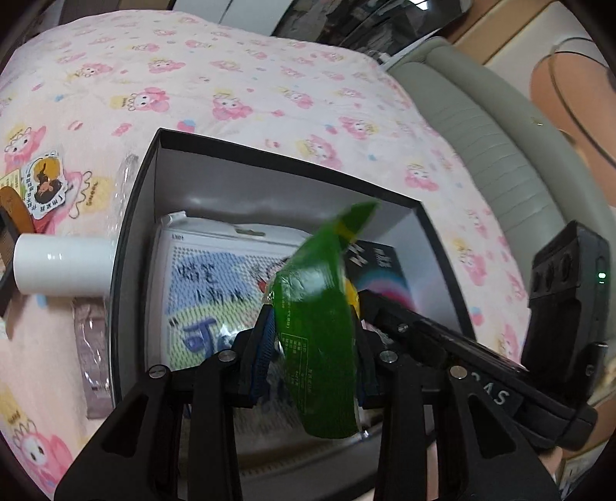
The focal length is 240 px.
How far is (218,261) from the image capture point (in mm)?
177

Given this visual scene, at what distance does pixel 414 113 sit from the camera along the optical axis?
0.744 m

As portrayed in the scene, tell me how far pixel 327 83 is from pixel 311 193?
1.933 ft

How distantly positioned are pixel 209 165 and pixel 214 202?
0.141 feet

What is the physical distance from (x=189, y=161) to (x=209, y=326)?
0.121 meters

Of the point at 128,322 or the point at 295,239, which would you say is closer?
the point at 128,322

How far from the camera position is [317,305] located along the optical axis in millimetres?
93

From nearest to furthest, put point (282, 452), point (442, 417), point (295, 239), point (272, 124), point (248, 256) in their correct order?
1. point (442, 417)
2. point (282, 452)
3. point (248, 256)
4. point (295, 239)
5. point (272, 124)

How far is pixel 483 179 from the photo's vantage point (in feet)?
1.888

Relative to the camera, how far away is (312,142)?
393mm

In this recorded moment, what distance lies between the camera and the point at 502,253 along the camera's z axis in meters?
0.453

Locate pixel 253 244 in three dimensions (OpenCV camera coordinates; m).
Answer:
(-0.046, -0.006, 0.200)

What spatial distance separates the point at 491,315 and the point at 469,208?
0.989 feet

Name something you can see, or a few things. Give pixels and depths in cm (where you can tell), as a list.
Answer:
- white cartoon-print package [216,285]: 16.7 cm
- pink cartoon-print blanket [270,77]: 47.3 cm
- clear wrapped packet [92,362]
- grey padded headboard [481,135]: 59.9 cm
- sticker card [42,185]
- white cylinder [62,270]

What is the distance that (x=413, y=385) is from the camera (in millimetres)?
60

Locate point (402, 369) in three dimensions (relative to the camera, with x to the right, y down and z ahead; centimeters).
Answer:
(3.2, 4.0, 6.9)

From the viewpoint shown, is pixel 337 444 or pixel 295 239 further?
pixel 295 239

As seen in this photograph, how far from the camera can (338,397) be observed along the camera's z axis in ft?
0.270
